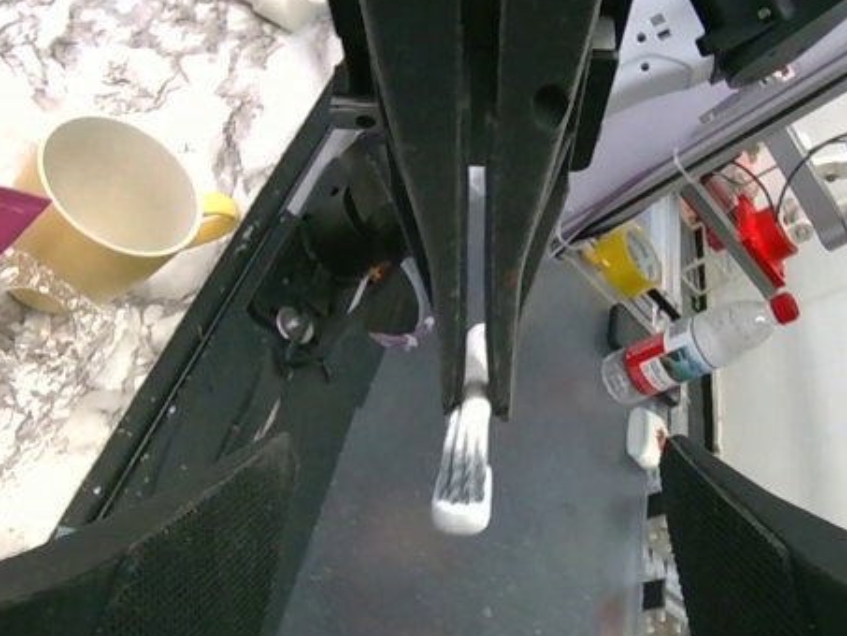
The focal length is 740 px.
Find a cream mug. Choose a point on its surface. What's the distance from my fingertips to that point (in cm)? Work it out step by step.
Where the fingertips would meet: pixel (475, 450), depth ≈ 14.9 cm
Cream mug: pixel (126, 208), depth ≈ 41.5 cm
Forward = object depth − fingertip depth = 41.5 − 14.9 = 26.6 cm
Right of the fingertips ≈ -21.2 cm
Down from the fingertips ≈ -10.4 cm
Distance = √(forward² + right² + down²) = √(26.6² + (-21.2)² + (-10.4)²) = 35.6 cm
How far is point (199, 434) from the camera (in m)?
0.47
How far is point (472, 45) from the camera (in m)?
0.17
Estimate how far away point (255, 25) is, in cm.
64.5
